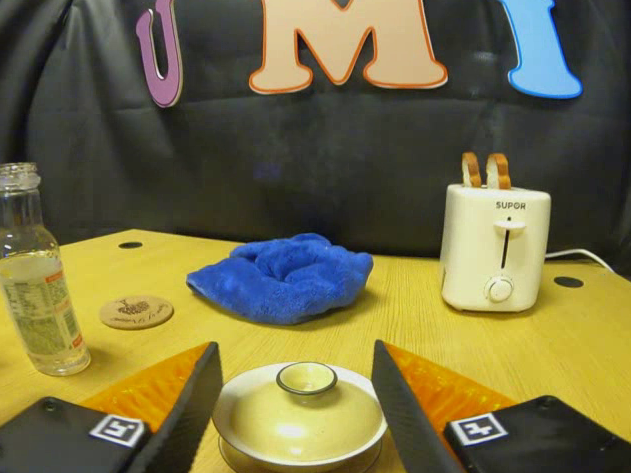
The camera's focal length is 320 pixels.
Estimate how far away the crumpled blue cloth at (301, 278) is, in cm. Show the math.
True span ≈ 22.7 cm
Opposite edges: (198, 295), (371, 267)
Apparent span = √((371 - 198)² + (295 - 267)²) = 175 px
Distance from the camera = focal length × true span / apparent span = 320 × 22.7 / 175 = 41.5 cm
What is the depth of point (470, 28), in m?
0.480
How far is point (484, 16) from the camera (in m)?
0.464
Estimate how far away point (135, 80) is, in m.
0.658
